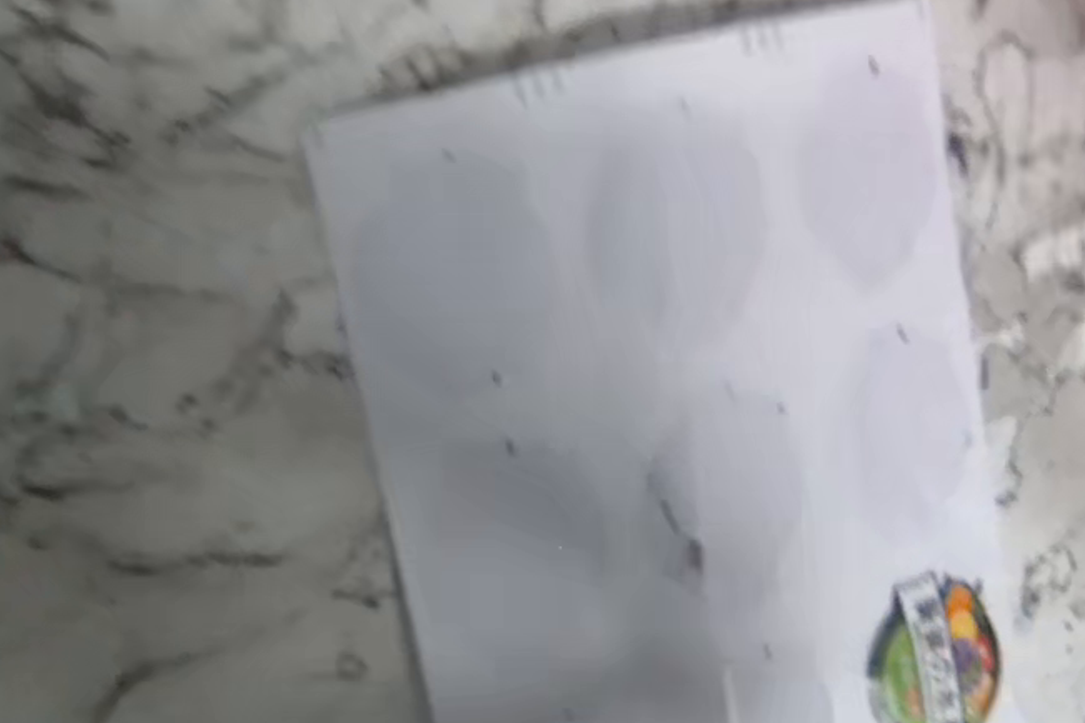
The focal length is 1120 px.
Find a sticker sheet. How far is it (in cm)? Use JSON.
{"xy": [645, 247], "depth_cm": 12.1}
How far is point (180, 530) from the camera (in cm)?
11.2
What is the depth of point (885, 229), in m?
0.13
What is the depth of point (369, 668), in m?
0.12
